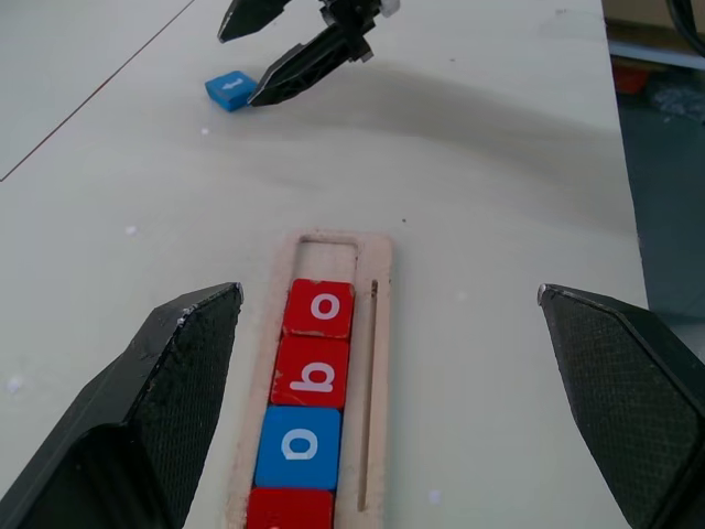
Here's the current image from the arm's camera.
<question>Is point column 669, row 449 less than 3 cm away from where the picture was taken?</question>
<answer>no</answer>
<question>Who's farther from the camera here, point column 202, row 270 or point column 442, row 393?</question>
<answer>point column 202, row 270</answer>
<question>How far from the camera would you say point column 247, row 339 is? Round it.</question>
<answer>21 cm</answer>
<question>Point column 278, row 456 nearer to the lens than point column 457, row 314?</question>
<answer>yes</answer>
